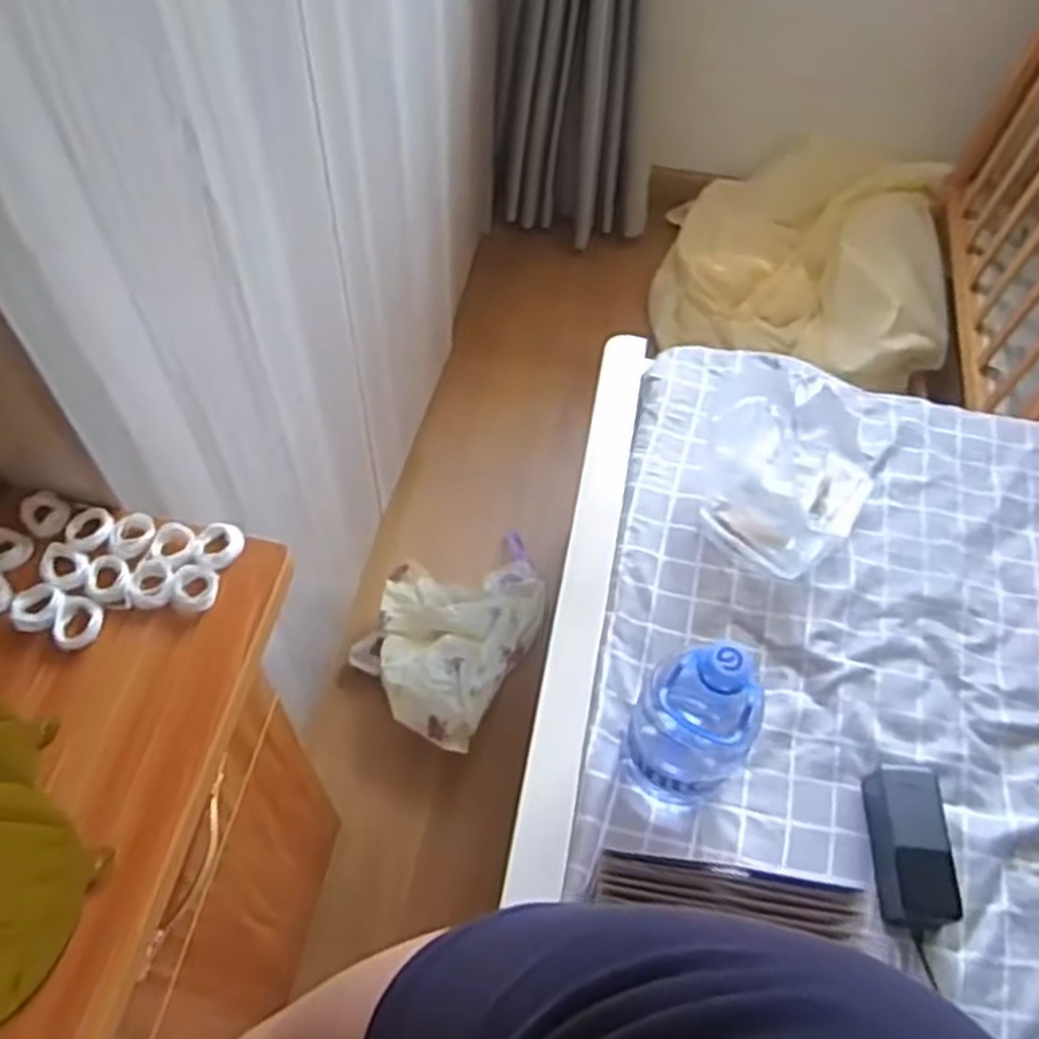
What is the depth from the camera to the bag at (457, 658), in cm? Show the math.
Edges: (515, 537), (401, 725)
Physical size across the view ≈ 33.6 cm
Size in the image = √((515 - 401)² + (725 - 537)²) = 220 px
Focal length ≈ 870 px
Distance from the camera = focal length × physical size / size in the image = 870 × 33.6 / 220 = 132.9 cm
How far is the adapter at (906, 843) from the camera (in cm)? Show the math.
Edges: (891, 766), (921, 940)
Physical size across the view ≈ 15.9 cm
Size in the image = √((921 - 891)² + (940 - 766)²) = 177 px
Distance from the camera = focal length × physical size / size in the image = 870 × 15.9 / 177 = 78.2 cm
